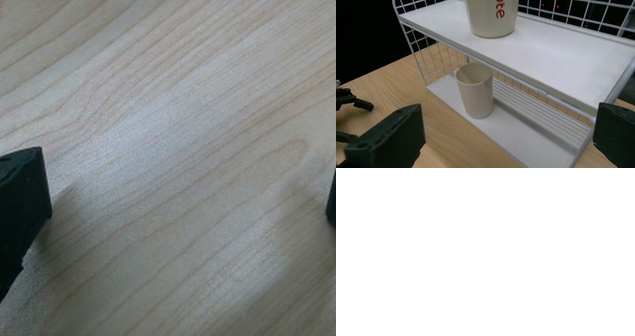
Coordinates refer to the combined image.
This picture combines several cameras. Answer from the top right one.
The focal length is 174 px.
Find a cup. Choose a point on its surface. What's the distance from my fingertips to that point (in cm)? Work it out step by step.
Where the fingertips would meet: pixel (506, 105), depth ≈ 11.2 cm
Cup: pixel (474, 91), depth ≈ 32.1 cm
Forward = object depth - fingertip depth = 32.1 - 11.2 = 20.9 cm
Right of the fingertips ≈ -4.3 cm
Down from the fingertips ≈ -1.4 cm
Distance = sqrt(forward^2 + right^2 + down^2) = sqrt(20.9^2 + (-4.3)^2 + (-1.4)^2) = 21.4 cm
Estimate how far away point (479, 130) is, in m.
0.367
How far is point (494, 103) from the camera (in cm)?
41.3
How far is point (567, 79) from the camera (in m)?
0.180
